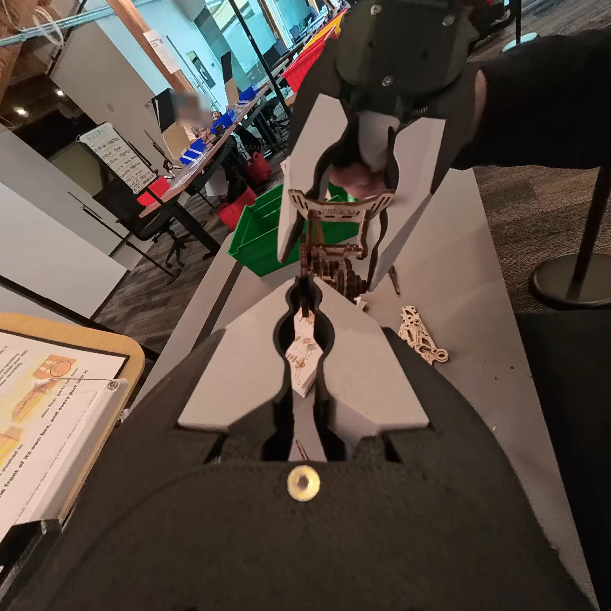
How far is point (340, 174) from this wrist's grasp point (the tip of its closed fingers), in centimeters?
9.8

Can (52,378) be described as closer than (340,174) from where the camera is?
No

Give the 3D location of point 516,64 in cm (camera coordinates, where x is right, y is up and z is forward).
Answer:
(17.0, 19.4, 20.6)

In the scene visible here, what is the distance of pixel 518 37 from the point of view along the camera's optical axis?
1893 mm

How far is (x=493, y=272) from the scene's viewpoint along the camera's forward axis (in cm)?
33.1

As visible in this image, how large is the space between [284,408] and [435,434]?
1.55 inches

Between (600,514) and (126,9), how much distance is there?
519.5cm

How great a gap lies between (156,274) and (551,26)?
178.86 inches

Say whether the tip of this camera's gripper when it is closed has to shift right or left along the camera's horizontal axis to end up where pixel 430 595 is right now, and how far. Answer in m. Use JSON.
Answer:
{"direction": "right", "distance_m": 0.018}

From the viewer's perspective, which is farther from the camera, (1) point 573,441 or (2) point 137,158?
(2) point 137,158

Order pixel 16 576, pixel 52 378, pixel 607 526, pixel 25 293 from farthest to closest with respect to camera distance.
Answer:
1. pixel 25 293
2. pixel 52 378
3. pixel 16 576
4. pixel 607 526

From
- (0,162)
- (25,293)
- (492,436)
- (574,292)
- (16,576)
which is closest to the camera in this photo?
(492,436)

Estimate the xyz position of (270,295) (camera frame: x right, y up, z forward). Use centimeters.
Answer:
(-1.5, 0.4, 11.4)

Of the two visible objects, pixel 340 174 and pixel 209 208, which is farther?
pixel 209 208

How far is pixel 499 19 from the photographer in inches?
90.78

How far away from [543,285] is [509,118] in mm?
937

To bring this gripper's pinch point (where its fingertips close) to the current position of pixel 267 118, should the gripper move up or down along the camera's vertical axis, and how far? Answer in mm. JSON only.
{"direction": "up", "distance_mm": 2793}

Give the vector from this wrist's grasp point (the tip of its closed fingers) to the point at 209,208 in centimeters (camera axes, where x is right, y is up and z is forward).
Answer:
(-155.6, 155.6, 400.5)

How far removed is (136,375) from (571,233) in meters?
1.436

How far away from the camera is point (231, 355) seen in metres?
0.083

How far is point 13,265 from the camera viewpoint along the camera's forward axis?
3266mm

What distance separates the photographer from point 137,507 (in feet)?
0.152

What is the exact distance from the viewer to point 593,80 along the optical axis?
201mm

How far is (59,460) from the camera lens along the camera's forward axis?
28.0 cm

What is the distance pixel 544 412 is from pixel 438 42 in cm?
29.8

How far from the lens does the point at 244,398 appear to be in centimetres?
6.9

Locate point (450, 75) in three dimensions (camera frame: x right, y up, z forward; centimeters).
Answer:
(7.8, 12.4, 13.8)
